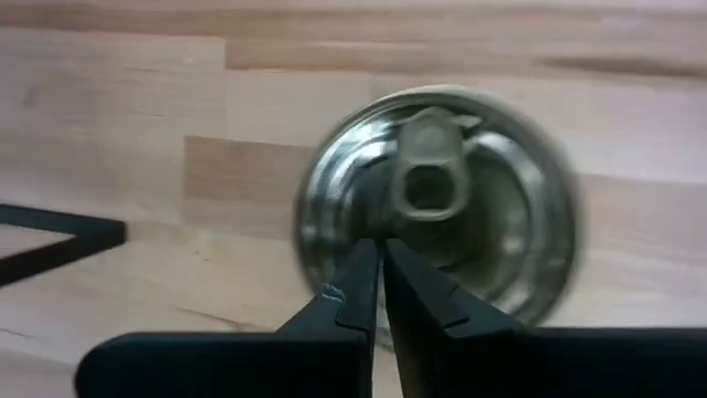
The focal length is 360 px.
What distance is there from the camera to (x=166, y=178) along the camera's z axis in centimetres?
17.3

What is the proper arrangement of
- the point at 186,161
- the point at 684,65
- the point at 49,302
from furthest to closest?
1. the point at 49,302
2. the point at 186,161
3. the point at 684,65

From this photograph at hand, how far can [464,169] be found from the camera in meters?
0.141

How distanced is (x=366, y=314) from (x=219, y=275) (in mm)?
133

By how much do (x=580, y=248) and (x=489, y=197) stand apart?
1.70 inches

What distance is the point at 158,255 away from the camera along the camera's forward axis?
0.182 m

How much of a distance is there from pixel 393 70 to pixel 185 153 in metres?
0.103

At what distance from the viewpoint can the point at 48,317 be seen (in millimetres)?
204

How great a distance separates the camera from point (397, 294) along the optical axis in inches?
3.36

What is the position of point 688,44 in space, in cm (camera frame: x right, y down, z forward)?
(12.1, -5.4, 12.7)

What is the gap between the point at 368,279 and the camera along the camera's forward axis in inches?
3.07

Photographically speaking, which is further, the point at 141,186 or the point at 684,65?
the point at 141,186

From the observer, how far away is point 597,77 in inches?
5.29

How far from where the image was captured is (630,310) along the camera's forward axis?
0.147m

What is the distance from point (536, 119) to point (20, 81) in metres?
0.244

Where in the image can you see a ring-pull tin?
(442, 199)

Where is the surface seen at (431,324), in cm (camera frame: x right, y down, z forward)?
(1.4, 2.3, 6.4)

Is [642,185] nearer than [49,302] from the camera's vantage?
Yes
